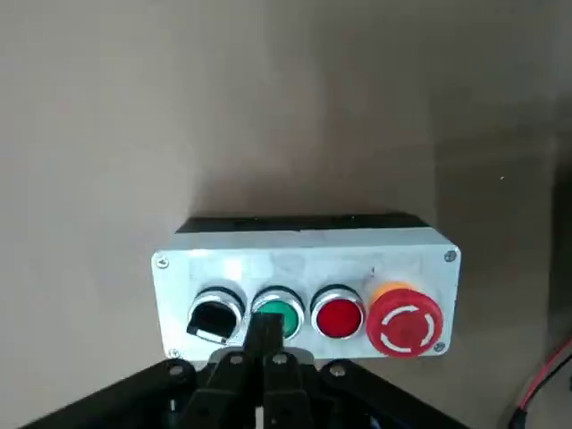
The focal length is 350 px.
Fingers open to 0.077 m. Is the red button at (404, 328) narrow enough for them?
Yes.
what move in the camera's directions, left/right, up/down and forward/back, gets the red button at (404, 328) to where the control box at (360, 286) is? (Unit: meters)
Left: 0.019 m, up: 0.019 m, forward: 0.015 m.
